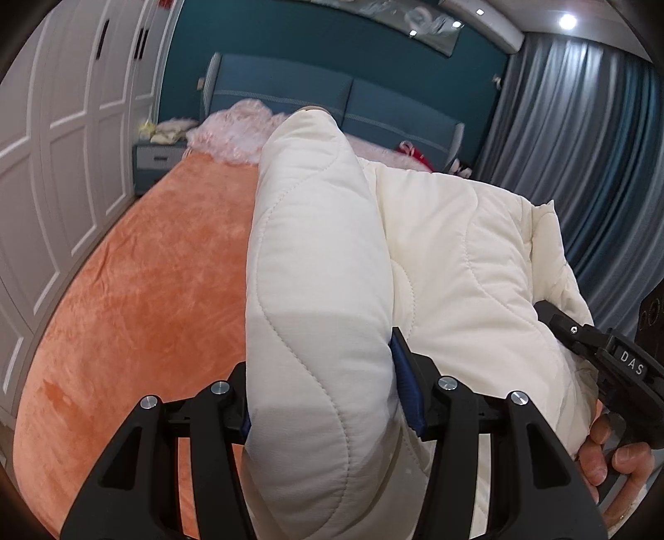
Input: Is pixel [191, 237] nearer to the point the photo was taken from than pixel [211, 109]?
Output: Yes.
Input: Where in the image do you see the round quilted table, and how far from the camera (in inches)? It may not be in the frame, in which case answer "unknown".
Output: unknown
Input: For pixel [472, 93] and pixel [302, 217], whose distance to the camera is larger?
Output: Pixel [472, 93].
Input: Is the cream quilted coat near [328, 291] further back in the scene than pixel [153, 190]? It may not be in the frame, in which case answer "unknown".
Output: No.
